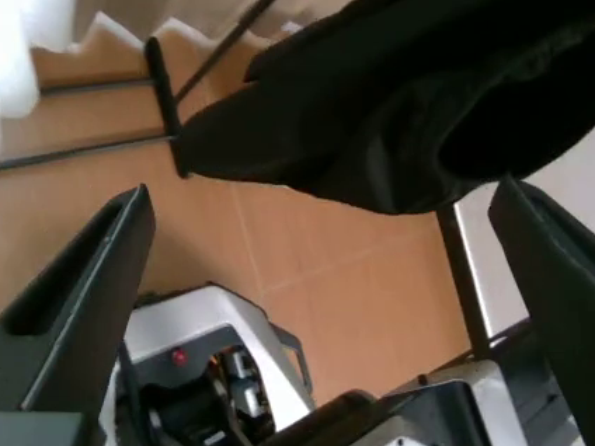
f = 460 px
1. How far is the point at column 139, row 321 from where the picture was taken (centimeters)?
95
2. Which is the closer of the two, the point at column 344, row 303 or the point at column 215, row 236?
point at column 215, row 236
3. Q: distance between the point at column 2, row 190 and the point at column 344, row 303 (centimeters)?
103
